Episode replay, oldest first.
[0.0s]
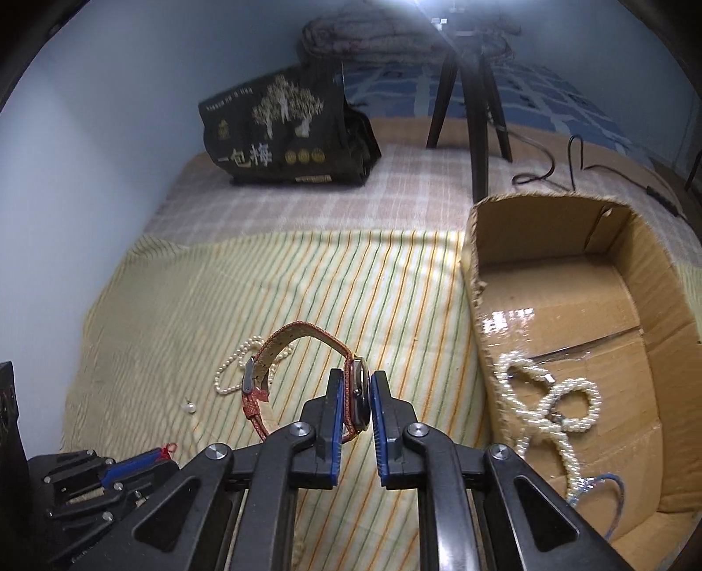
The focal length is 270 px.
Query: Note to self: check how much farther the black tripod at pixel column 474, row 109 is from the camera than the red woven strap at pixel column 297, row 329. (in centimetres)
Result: About 6.7 centimetres
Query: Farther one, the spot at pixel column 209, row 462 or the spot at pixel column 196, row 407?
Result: The spot at pixel column 196, row 407
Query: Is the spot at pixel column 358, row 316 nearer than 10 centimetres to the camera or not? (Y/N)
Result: N
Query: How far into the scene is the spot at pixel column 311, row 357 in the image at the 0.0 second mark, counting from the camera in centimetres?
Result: About 18.9 centimetres
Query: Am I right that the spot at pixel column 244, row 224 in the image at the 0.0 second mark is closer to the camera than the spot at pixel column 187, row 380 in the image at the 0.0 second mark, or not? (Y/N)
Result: N
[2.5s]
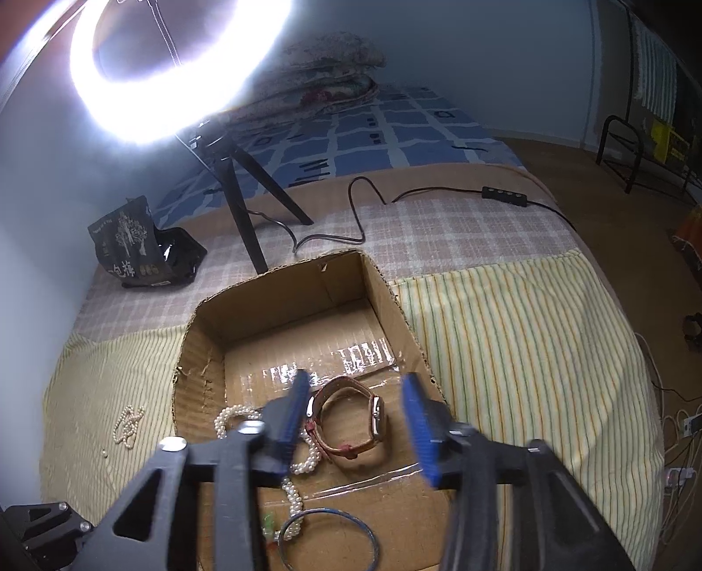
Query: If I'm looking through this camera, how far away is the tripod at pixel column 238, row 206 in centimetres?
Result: About 27.7 centimetres
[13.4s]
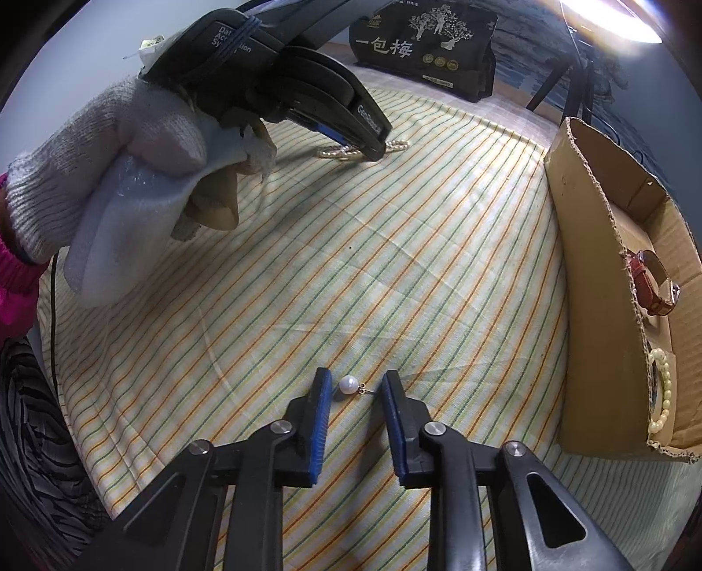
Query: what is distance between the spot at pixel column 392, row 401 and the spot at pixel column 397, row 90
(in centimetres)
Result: About 35.1 centimetres
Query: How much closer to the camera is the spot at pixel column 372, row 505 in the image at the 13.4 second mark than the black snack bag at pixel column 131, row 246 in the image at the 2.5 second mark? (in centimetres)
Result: 21.7 centimetres
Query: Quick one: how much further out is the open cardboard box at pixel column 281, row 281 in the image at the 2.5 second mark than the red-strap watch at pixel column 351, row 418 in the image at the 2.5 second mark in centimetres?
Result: About 3.8 centimetres
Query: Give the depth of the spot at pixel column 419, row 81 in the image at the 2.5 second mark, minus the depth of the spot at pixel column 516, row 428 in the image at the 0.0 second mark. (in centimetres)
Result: 99.3 centimetres
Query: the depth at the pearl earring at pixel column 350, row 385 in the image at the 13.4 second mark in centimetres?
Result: About 11.5 centimetres
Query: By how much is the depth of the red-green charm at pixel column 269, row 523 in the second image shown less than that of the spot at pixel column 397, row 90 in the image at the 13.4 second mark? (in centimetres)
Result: 14.3 centimetres
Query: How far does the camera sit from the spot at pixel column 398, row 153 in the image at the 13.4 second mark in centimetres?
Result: About 20.1 centimetres
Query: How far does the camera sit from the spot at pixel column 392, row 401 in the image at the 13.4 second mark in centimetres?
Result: About 9.1 centimetres
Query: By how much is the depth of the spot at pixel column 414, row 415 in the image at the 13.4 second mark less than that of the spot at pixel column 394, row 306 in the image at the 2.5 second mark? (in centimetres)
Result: 10.0 centimetres
